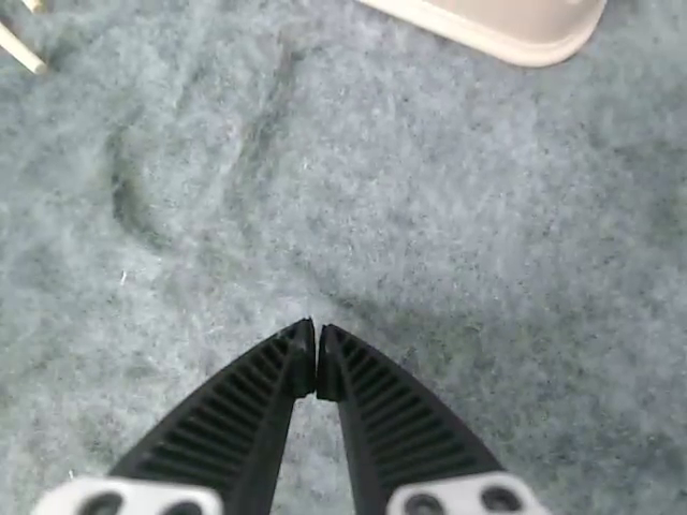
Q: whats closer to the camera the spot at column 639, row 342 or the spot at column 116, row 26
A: The spot at column 639, row 342.
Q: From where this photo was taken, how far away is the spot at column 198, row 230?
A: 0.149 m.
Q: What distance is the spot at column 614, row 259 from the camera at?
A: 0.140 m.
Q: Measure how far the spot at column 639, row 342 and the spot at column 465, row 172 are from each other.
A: 0.068 m.
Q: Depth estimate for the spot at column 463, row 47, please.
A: 0.148 m.
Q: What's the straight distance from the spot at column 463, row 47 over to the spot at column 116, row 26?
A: 0.111 m.
